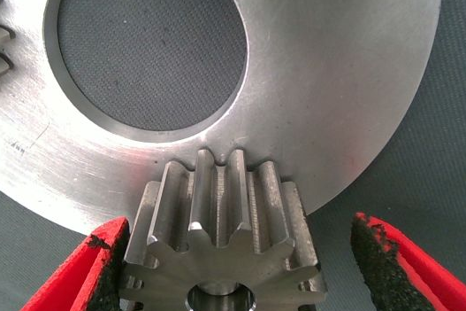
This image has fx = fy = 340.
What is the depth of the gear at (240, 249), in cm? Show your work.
Real size ≈ 4.3 cm
Opposite edges: (126, 249), (314, 249)
Apparent size = 314 - 126 = 188 px
Distance = focal length · real size / apparent size = 340 · 4.3 / 188 = 7.8 cm
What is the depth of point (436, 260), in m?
0.122
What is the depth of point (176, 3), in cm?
8.4
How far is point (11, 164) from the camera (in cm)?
10.3
